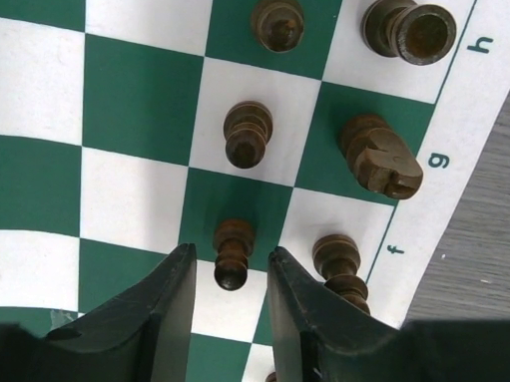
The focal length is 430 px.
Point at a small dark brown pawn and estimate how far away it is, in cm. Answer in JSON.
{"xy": [235, 231], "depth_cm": 15.0}
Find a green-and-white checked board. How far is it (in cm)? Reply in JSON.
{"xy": [26, 169], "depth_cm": 15.0}
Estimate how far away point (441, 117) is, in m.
0.14
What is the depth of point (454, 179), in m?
0.15
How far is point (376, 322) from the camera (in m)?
0.08
